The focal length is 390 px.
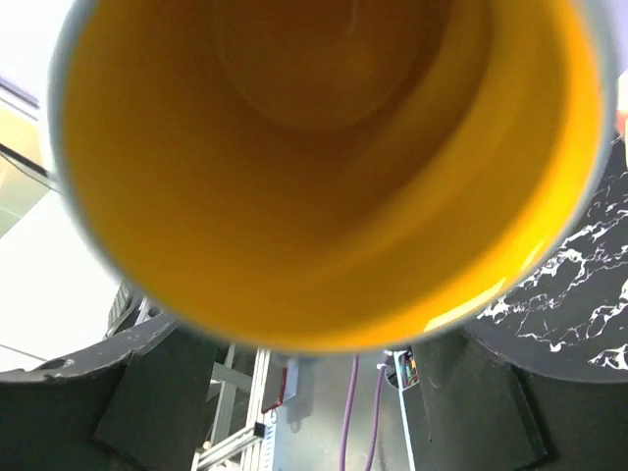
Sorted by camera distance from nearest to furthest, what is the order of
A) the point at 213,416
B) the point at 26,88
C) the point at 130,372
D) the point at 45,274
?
1. the point at 130,372
2. the point at 26,88
3. the point at 45,274
4. the point at 213,416

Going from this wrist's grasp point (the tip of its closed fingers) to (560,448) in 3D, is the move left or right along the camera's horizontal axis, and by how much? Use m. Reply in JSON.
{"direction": "right", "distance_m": 0.038}

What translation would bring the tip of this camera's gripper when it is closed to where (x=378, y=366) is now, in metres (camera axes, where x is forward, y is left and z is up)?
(0.504, -0.105, -0.197)

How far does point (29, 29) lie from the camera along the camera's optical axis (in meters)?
0.585

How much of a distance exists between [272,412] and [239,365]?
70.80 inches

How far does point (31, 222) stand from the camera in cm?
229.6

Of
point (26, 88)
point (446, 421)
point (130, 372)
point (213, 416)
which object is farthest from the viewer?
point (213, 416)

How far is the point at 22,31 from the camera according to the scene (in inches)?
23.10

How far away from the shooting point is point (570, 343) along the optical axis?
1.429 feet

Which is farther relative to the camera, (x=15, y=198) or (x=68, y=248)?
(x=15, y=198)

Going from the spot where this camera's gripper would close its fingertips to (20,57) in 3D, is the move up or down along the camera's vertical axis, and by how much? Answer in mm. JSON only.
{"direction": "up", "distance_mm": 312}

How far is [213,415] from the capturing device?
241.7 cm

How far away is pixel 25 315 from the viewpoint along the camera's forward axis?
203.8 cm

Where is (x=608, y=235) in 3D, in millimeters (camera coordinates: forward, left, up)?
(464, -355, 6)

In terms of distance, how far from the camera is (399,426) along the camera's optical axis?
22.03 inches

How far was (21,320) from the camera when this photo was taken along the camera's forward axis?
6.637 ft

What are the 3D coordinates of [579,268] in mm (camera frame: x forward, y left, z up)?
(471, -324, -35)

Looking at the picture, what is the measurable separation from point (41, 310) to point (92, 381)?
99.64 inches

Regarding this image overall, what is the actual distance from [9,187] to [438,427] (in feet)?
10.455

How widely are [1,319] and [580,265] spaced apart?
2.528m

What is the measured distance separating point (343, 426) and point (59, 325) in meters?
2.109

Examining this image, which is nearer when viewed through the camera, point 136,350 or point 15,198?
point 136,350

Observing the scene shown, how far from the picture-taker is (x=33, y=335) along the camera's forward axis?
2.030 meters

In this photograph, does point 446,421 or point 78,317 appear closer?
point 446,421

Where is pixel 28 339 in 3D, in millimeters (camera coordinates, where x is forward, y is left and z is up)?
(2013, 1533, -527)

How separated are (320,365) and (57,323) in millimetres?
1964

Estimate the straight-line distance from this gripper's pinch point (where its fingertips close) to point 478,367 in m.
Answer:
0.078
